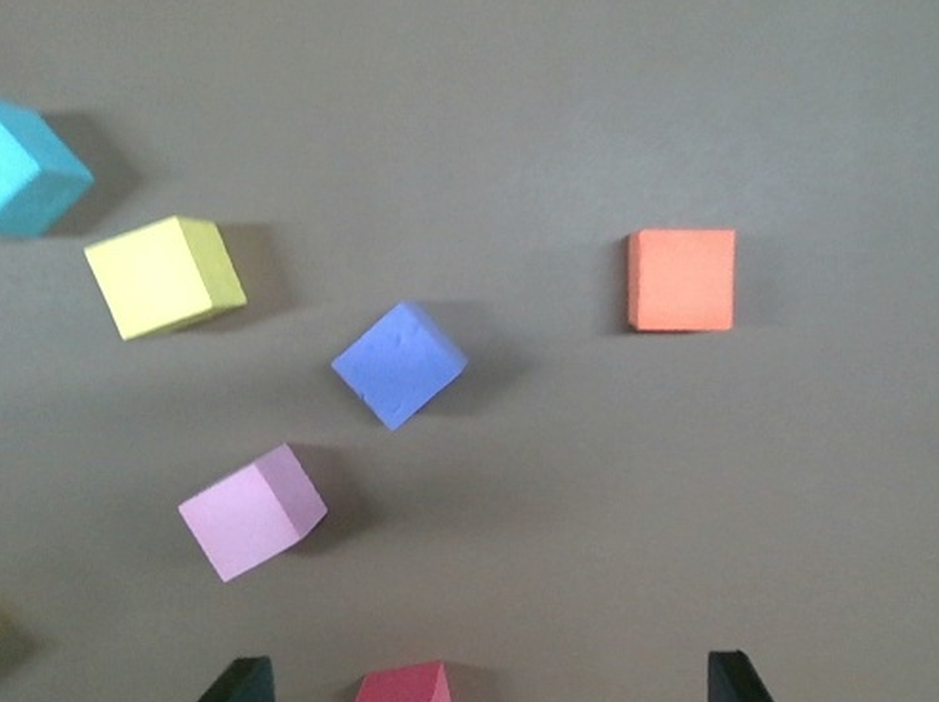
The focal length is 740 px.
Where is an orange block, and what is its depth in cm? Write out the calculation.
Position in the image: (682, 269)
Endpoints: (629, 279), (734, 279)
Size in the image = 734 − 629 = 105 px
Actual size ≈ 6.5 cm
Distance from the camera = focal length × actual size ÷ size in the image = 740 × 6.5 ÷ 105 = 45.8 cm
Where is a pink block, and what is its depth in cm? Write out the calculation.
Position in the image: (263, 507)
Endpoints: (201, 545), (309, 481)
Size in the image = √((309 − 201)² + (545 − 481)²) = 126 px
Actual size ≈ 8.1 cm
Distance from the camera = focal length × actual size ÷ size in the image = 740 × 8.1 ÷ 126 = 47.6 cm
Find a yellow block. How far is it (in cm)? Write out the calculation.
Position in the image: (166, 276)
Endpoints: (105, 297), (227, 254)
Size in the image = √((227 − 105)² + (297 − 254)²) = 129 px
Actual size ≈ 8.0 cm
Distance from the camera = focal length × actual size ÷ size in the image = 740 × 8.0 ÷ 129 = 45.9 cm
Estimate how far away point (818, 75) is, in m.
0.495
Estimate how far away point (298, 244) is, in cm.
51.5
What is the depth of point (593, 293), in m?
0.520
